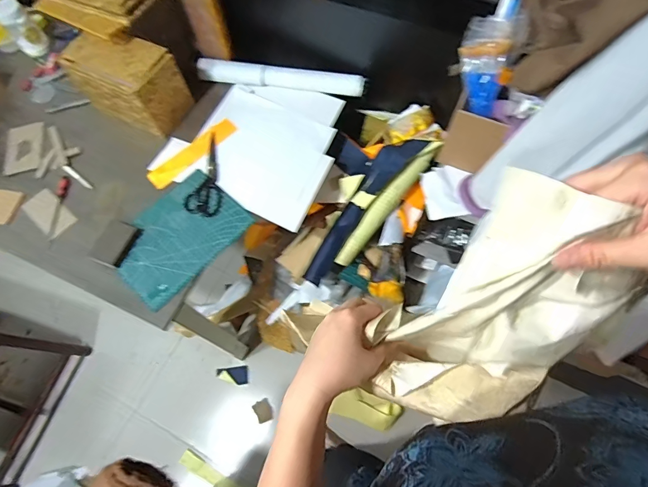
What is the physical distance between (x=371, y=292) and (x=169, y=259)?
523mm

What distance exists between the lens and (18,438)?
1.338m

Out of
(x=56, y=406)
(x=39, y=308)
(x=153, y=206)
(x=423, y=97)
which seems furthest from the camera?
(x=39, y=308)

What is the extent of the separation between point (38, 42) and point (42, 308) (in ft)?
3.288

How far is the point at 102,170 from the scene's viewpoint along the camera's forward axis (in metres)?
0.952

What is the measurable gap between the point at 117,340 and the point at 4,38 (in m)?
1.047

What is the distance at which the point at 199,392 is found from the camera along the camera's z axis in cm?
146.6

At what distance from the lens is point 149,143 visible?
0.983 metres

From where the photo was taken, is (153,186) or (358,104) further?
(358,104)

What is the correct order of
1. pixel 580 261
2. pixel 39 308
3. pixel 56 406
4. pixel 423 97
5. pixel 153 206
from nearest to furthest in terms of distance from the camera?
pixel 580 261 < pixel 153 206 < pixel 423 97 < pixel 56 406 < pixel 39 308

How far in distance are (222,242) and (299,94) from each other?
17.95 inches

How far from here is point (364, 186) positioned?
3.262 ft

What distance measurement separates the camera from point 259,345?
146.5 centimetres

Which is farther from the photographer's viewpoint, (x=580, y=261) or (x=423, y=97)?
(x=423, y=97)

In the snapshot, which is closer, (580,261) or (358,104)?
(580,261)

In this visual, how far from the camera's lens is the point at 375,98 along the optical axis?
1074mm

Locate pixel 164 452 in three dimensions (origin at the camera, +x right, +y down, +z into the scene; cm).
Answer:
(-55.8, 73.2, 133.8)

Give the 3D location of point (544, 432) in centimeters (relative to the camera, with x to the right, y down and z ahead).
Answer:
(15.7, 13.4, 27.1)

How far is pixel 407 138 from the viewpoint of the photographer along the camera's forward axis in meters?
1.009

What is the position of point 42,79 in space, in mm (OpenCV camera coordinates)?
(-794, -462, 1078)

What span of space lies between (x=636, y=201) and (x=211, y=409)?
1.517 metres

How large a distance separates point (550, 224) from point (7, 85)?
1.373 meters

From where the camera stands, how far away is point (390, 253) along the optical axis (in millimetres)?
1043
